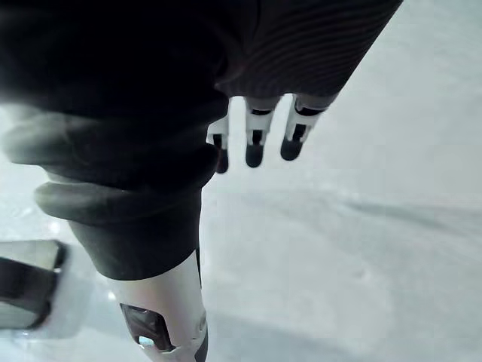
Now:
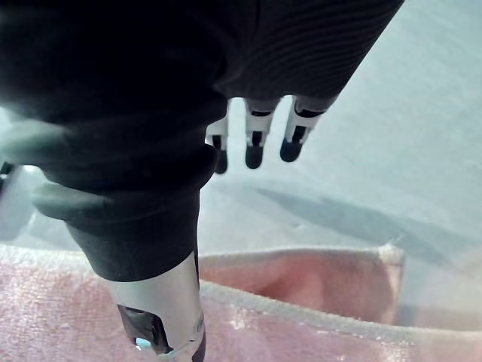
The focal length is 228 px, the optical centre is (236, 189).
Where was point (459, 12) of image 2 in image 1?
[455, 14]
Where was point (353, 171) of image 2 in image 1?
[394, 194]
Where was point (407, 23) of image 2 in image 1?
[407, 36]
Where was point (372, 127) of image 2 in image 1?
[401, 144]
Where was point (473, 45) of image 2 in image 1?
[479, 43]
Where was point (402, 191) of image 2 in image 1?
[453, 208]
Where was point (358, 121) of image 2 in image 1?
[384, 141]
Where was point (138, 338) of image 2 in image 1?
on the gripper
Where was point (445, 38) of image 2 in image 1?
[449, 43]
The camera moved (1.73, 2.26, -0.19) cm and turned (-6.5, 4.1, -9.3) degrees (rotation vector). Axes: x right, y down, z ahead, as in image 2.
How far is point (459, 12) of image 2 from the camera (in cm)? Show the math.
Match in image 1: (455, 14)
Lens distortion: too large to triangulate
Depth by eye: about 38.7 cm
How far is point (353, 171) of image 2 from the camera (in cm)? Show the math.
Match in image 1: (394, 194)
Lens distortion: small
Corrected for the turn = (394, 194) rotated by (6.5, -4.1, 9.3) degrees = (370, 192)
Shift in y = 192 - 171 = 21 px
Pixels from centre = 192 - 189 = 3 px
Depth = (focal length * move down - pixels from centre * move ahead) / shift = (228 * 2.26 - 3 * (-0.19)) / 21 = (515.28 - (-0.57)) / 21 = 515.85 / 21 = 24.6 cm
